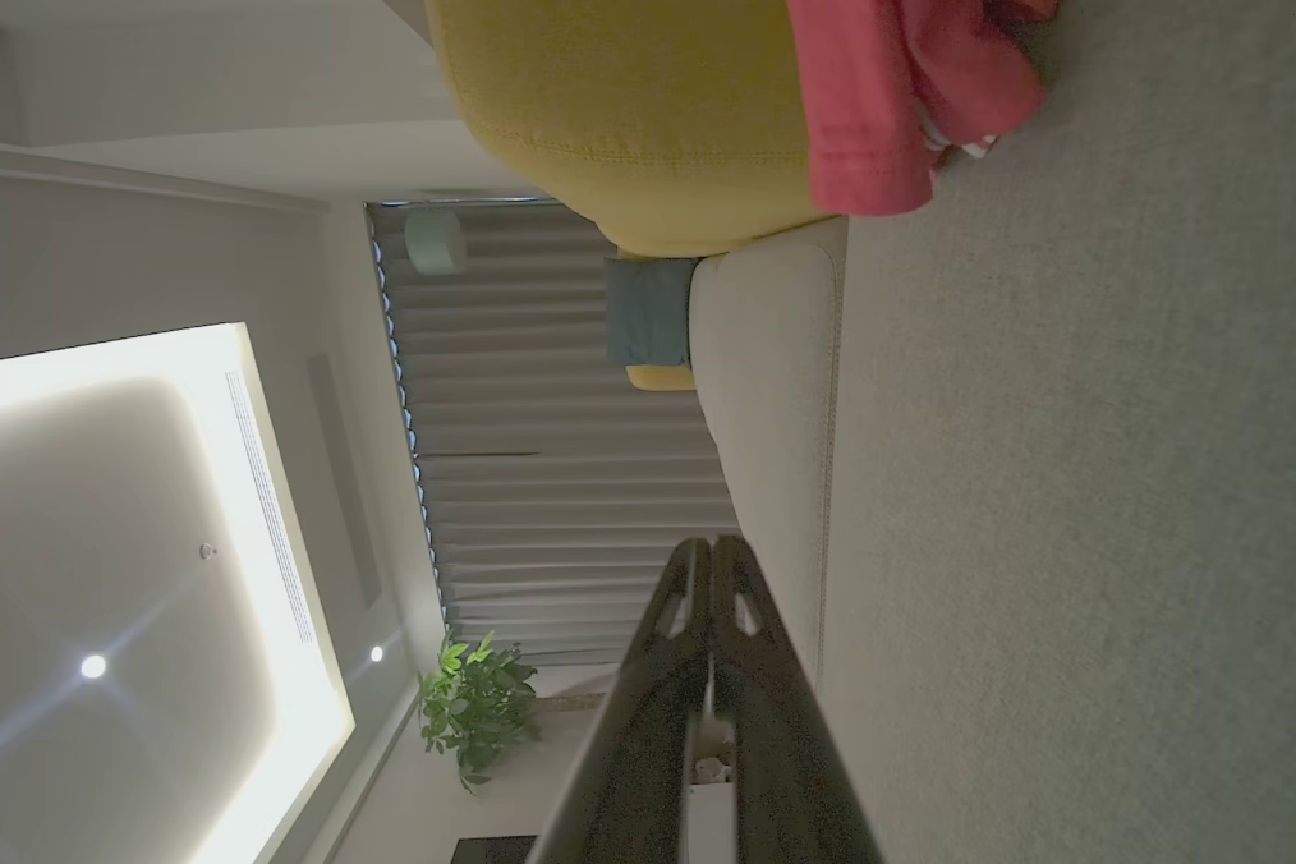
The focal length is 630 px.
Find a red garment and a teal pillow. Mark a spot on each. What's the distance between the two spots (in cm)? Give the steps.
Red garment: pixel (901, 55), depth ~ 16.3 cm
Teal pillow: pixel (646, 285), depth ~ 272.2 cm
Gap in the image plane ~ 89.7 cm
Depth gap = 272.2 - 16.3 = 255.9 cm
Total distance = sqrt(gap in the image plane**2 + depth gap**2) = sqrt(89.7**2 + 255.9**2) = 271.2 cm
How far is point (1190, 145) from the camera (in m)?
0.129
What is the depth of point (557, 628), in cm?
435.1
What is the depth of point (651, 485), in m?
4.043
